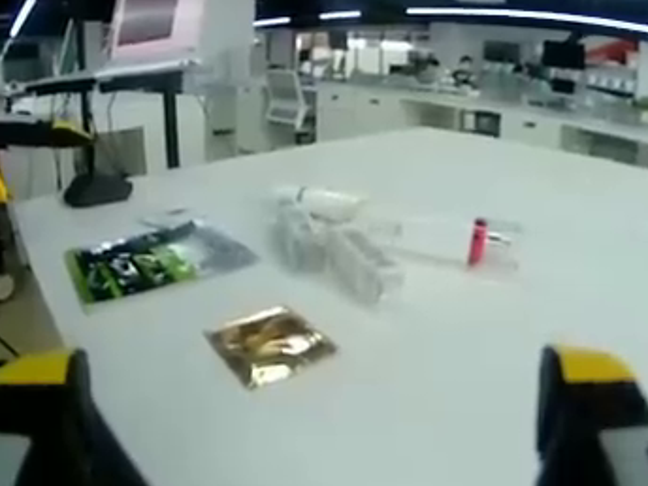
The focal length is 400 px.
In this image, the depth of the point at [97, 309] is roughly 0.26 meters.
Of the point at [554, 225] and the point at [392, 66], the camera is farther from the point at [392, 66].
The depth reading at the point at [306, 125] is 3.43 meters.
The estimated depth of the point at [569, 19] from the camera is 3.71 meters.
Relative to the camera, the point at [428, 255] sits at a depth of 0.37 meters.
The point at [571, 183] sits 0.62 meters from the camera.
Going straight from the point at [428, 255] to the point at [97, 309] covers 0.29 meters.
